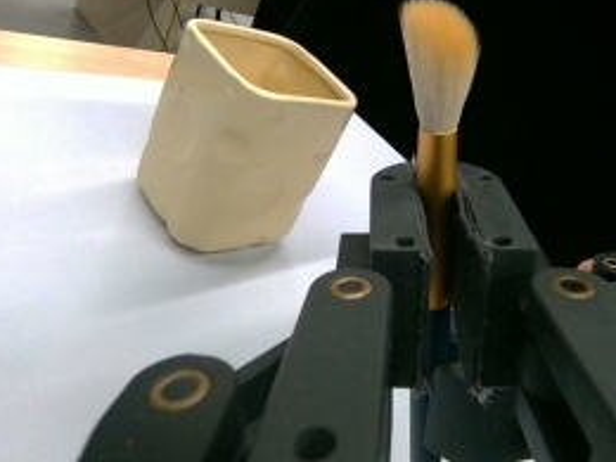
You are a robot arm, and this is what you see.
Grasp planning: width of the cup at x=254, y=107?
~96 mm

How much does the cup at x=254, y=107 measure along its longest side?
~137 mm

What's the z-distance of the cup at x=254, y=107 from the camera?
~241 mm

